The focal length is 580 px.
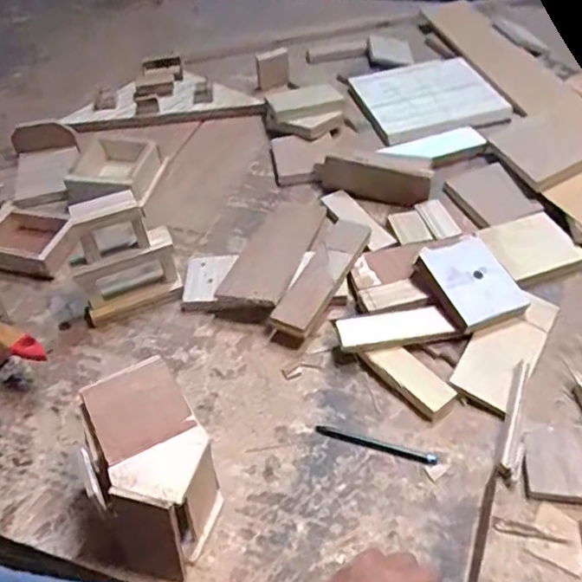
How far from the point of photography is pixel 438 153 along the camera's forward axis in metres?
0.811

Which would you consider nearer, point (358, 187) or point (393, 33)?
point (358, 187)

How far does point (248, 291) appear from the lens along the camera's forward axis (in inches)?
25.06

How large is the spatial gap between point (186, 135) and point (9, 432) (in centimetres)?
51.1

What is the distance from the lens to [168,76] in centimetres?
95.4

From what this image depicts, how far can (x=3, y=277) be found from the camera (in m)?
0.760

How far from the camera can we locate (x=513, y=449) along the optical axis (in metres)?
0.522

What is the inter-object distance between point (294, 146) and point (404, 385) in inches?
16.64

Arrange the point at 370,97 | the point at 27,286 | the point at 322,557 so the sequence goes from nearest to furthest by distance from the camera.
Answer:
the point at 322,557
the point at 27,286
the point at 370,97

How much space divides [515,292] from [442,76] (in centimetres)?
47.4

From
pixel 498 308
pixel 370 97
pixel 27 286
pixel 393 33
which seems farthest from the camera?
pixel 393 33

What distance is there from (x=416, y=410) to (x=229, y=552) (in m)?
0.217

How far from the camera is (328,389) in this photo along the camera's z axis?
0.592m

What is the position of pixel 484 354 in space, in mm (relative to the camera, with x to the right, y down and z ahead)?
(195, 64, 584)

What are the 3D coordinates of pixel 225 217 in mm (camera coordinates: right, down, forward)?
(-88, -99, 782)

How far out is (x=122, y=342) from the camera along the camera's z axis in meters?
0.653

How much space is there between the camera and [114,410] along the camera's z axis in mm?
462

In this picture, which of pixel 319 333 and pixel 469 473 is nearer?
pixel 469 473

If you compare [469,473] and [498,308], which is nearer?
[469,473]

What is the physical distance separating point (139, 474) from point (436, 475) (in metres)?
0.265

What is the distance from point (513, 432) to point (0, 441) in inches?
19.52

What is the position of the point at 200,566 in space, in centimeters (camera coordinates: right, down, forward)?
(-7.6, 23.0, 48.5)

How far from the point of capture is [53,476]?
0.548 metres
